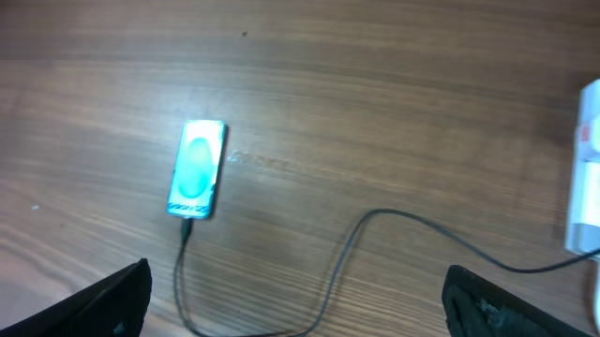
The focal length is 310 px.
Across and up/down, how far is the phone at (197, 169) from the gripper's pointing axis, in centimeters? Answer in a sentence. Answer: To center the phone at (197, 169) on the tool axis, the gripper moves 15.0 centimeters to the left and 11.8 centimeters down.
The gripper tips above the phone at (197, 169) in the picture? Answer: No.
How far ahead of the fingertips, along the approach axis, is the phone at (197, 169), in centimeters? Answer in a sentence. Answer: Ignoring sideways offset, the phone at (197, 169) is ahead of the fingertips along the gripper's pointing direction by 33.5 centimeters.
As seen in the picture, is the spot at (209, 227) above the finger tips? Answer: Yes.
